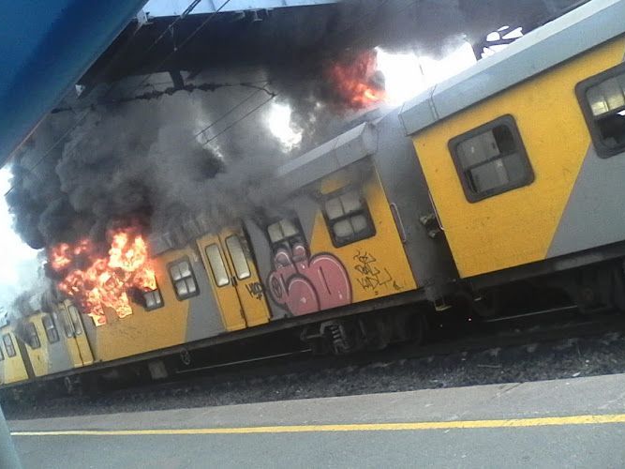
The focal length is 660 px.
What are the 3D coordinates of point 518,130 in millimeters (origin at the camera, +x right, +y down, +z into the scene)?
(2169, -1090, 6952)

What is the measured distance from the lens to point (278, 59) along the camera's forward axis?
655 inches

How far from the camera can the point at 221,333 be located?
39.3ft

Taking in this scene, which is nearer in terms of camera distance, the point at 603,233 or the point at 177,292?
the point at 603,233

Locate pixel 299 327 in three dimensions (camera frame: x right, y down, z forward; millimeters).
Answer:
(-239, 1698, 12040)

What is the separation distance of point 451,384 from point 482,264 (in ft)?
4.69

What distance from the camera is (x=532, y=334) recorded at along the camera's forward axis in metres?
7.93

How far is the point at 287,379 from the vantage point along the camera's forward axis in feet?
35.0

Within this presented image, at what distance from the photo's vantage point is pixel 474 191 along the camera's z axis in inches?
298

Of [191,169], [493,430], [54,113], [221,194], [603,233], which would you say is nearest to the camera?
[493,430]

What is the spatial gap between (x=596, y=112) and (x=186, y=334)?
893cm

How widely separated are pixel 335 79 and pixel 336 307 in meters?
8.33

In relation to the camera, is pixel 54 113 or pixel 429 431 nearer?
pixel 429 431

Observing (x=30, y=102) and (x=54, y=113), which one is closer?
(x=30, y=102)

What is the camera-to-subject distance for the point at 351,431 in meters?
6.03

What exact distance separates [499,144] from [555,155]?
2.11 feet

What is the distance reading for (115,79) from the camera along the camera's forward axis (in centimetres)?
1539

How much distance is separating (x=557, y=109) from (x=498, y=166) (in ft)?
3.05

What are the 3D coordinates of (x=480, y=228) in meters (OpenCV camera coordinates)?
(1.94, -0.07, 7.62)

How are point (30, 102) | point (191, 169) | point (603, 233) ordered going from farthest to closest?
point (191, 169) → point (603, 233) → point (30, 102)

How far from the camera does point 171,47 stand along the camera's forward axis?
15.0 metres

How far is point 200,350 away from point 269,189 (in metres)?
7.82

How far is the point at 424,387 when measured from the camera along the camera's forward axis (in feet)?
25.1
